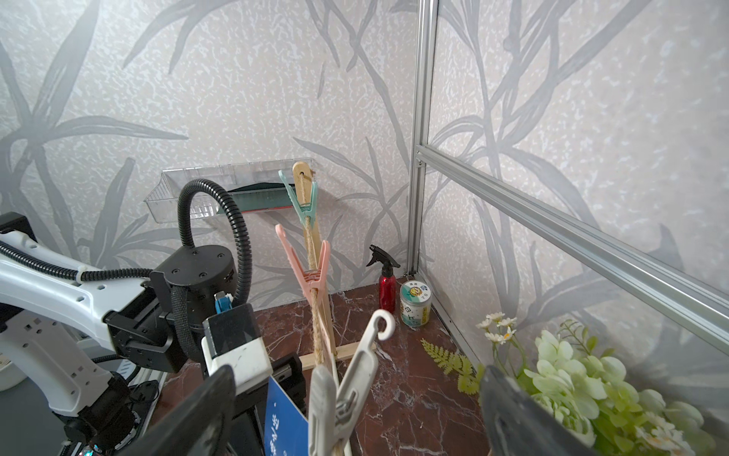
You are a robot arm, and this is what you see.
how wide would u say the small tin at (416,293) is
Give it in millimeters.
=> 77 millimeters
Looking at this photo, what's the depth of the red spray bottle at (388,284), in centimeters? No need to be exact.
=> 70 centimeters
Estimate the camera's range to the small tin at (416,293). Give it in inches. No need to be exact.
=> 27 inches
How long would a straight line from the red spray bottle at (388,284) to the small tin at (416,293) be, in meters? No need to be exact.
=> 0.08 meters
